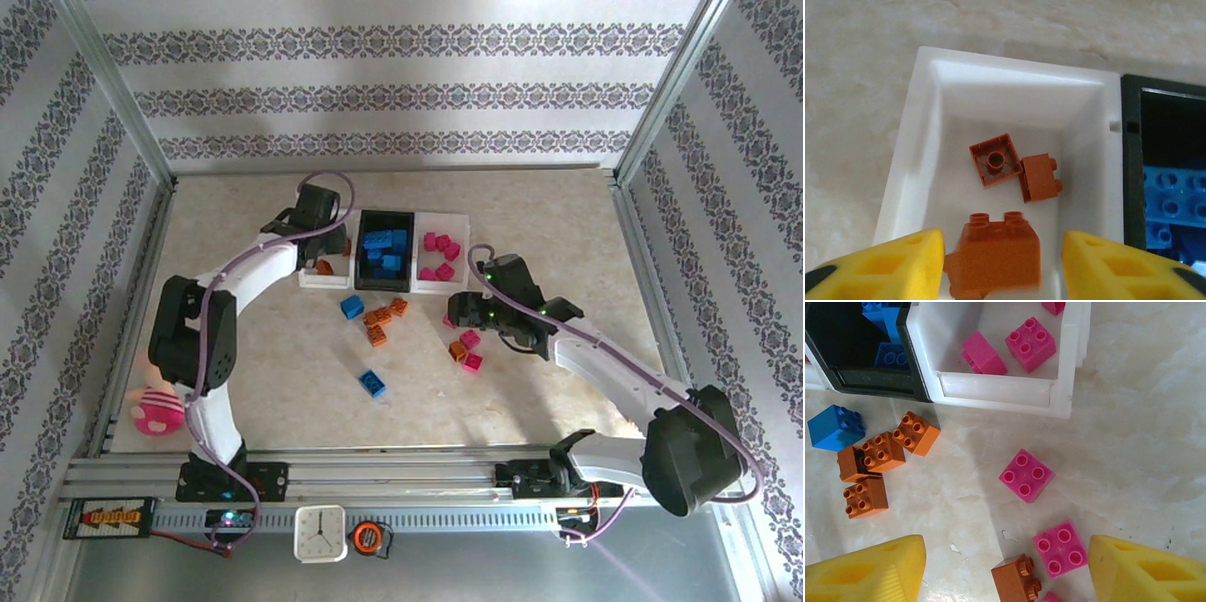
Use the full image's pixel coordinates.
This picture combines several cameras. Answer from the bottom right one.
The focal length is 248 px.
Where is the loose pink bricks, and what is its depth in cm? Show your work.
Location: (1025, 475)
Opposite edges: (1009, 463), (1042, 489)
Apparent size = √((1042 − 1009)² + (489 − 463)²) = 42 px
Real size ≈ 3.3 cm
Distance from the camera = focal length × real size / apparent size = 248 × 3.3 / 42 = 19.5 cm
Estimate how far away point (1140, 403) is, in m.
0.194
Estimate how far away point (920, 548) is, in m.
0.088
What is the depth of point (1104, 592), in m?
0.081
